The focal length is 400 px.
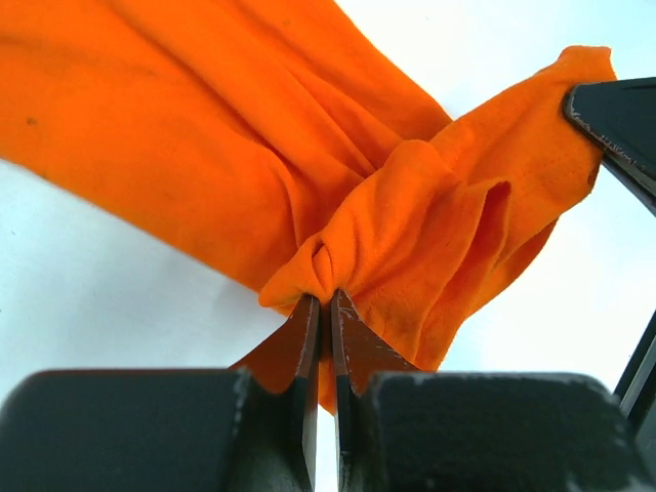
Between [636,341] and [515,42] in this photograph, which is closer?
[515,42]

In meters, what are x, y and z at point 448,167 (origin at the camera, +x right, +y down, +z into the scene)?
(0.046, -0.033, 0.155)

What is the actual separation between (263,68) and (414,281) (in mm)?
129

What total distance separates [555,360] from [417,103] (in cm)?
20.8

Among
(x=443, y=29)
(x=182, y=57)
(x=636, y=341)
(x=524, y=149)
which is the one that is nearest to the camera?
(x=524, y=149)

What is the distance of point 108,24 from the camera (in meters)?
0.181

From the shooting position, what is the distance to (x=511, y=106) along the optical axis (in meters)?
0.159

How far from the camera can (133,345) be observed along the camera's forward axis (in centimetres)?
21.3

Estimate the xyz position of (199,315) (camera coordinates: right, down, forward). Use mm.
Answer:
(-71, 34, 219)

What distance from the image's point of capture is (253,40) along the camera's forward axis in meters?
0.196

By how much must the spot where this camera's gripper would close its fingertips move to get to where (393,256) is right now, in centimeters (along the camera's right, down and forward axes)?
(2.5, -1.5, 0.1)

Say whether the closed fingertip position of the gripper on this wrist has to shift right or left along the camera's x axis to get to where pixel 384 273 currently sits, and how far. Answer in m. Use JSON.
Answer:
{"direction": "right", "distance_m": 0.022}

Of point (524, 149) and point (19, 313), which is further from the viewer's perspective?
point (19, 313)

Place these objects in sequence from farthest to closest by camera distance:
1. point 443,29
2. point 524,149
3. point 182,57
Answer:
point 443,29
point 182,57
point 524,149

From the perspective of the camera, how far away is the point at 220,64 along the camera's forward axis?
192 millimetres

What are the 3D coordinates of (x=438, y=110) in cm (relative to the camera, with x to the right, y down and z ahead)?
(5.8, -7.7, 21.6)

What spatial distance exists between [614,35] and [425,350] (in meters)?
0.257

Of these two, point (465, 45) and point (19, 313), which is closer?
point (19, 313)

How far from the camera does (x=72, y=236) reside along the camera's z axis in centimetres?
19.9

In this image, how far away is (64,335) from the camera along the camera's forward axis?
0.671ft

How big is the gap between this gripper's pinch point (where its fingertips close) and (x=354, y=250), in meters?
0.022

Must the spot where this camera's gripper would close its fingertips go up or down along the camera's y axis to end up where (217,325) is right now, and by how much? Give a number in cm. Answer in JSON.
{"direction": "down", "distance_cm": 2.3}

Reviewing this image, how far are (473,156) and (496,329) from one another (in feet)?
0.496

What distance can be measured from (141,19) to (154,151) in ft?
0.191

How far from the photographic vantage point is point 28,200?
19.2 cm

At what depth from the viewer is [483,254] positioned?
160mm

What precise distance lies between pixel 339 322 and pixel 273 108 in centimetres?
13.1
